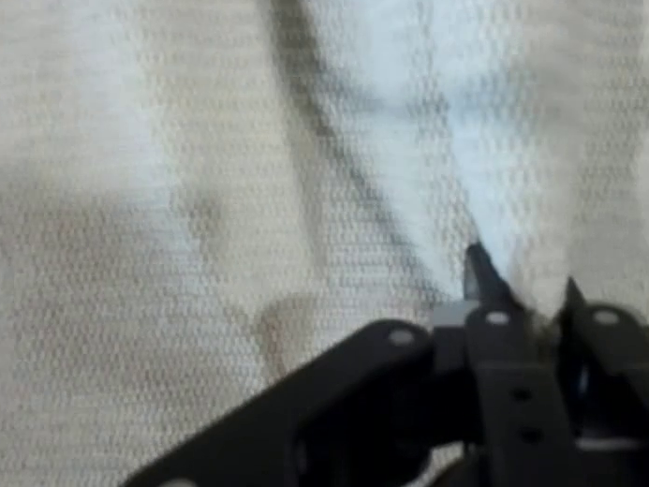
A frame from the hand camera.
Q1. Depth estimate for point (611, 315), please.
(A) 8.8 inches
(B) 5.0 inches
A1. (B)

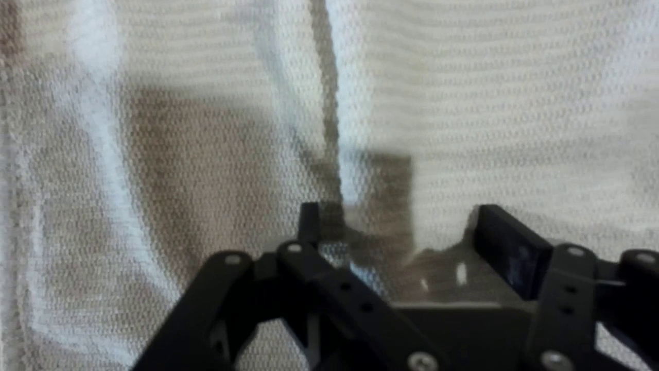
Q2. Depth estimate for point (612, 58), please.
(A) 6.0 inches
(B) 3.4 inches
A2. (A)

